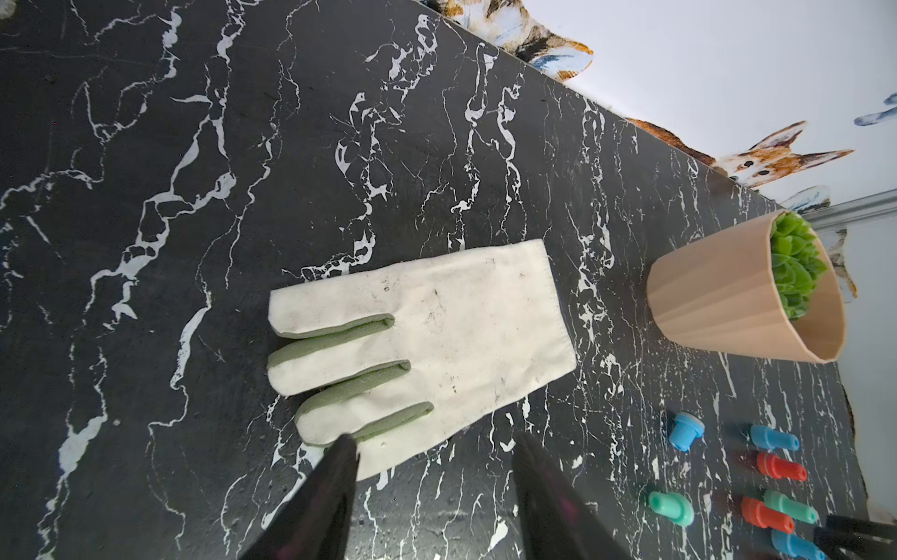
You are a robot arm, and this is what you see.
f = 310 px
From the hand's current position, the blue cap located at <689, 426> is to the right.
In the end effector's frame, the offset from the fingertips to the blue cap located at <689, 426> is 27.6 centimeters to the right, 20.8 centimeters down and 17.3 centimeters forward.
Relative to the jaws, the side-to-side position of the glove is 0.6 centimeters to the left.
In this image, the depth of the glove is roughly 25.3 centimeters.
